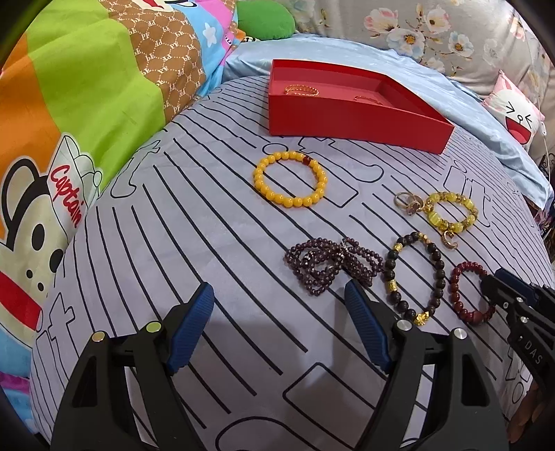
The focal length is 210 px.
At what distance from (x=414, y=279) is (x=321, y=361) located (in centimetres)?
8.7

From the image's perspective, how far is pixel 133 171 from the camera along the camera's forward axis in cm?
18.2

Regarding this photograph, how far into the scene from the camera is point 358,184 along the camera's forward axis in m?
0.18

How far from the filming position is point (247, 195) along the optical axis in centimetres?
16.7

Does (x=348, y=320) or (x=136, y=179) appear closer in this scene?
(x=348, y=320)

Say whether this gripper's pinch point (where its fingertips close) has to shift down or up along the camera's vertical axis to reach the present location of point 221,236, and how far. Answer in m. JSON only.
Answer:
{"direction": "up", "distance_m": 0.027}

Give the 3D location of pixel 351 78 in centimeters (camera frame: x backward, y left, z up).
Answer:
(-34.4, -15.3, 30.2)

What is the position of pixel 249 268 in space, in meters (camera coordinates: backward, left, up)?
(-0.132, 0.017, -0.027)

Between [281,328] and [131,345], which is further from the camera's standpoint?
[281,328]

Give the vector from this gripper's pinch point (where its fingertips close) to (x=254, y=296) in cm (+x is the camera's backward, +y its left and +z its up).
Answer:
(0.9, 1.3, -0.7)

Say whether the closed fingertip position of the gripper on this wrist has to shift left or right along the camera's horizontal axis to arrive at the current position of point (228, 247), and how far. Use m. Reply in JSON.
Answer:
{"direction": "left", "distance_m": 0.033}

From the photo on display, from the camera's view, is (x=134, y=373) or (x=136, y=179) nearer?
(x=134, y=373)

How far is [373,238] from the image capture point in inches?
5.74

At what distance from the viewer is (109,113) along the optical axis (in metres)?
0.17

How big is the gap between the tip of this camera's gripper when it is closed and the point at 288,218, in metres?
0.05

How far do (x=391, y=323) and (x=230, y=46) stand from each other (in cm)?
64.0

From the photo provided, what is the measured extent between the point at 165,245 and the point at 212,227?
3.7 centimetres

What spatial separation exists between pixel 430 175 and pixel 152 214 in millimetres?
284

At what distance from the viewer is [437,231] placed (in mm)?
151

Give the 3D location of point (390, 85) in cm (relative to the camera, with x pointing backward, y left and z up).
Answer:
(-31.4, -22.8, 28.1)

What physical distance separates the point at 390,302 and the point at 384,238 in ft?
0.16

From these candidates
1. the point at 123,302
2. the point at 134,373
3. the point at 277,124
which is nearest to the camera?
the point at 134,373

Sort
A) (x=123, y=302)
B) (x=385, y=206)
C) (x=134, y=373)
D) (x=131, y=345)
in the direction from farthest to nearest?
(x=385, y=206) > (x=123, y=302) > (x=134, y=373) > (x=131, y=345)

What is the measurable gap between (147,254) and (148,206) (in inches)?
1.87

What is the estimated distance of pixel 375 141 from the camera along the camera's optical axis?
8.68 inches

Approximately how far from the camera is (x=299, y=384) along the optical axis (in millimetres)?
90

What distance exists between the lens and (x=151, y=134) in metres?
0.23
